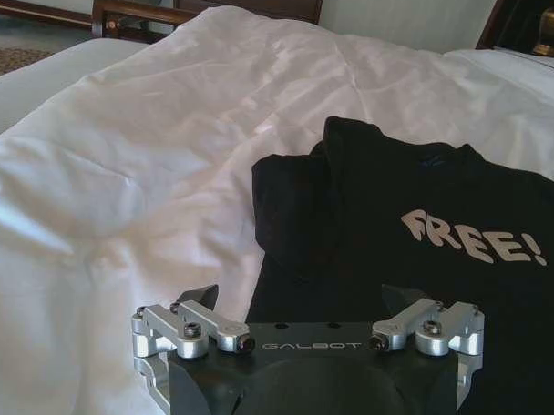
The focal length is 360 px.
Prompt: is the spot at x=426, y=14 further away than 230 cm from cam
Response: Yes.

Prompt: Give me the direct distance from the spot at x=284, y=227 to the spot at x=113, y=56. Answer in a sentence.
Response: My estimate is 125.0 cm.

Prompt: depth check: the spot at x=477, y=47 vs the spot at x=113, y=56, which is farther
Answer in a sentence.
Response: The spot at x=477, y=47 sits farther back.

Prompt: Report the depth value at the spot at x=305, y=245. Tell me briefly.
Response: 31.9 cm, roughly.

Prompt: How far does the spot at x=284, y=227 lie from the point of view of this shot? Tell me briefly.
Response: Roughly 31.7 cm.

Prompt: Distance of the spot at x=394, y=173 from the lens? Answer in a sentence.
Response: I'd say 46.3 cm.

Prompt: Is the spot at x=444, y=211 more than 100 cm from where the picture was taken?
Response: No.

Prompt: How far is the spot at x=305, y=245 from the spot at x=477, y=47? Answer in a sentence.
Response: The distance is about 376.6 cm.

